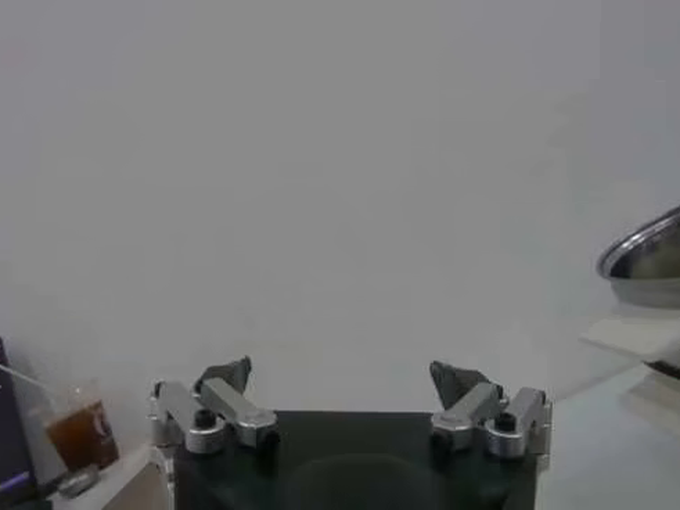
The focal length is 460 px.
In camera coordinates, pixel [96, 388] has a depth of 67.8 cm.
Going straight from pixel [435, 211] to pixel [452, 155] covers 8.2 cm.
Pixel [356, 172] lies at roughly 66.6 cm from the camera.
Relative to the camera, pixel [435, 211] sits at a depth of 66.1 cm.
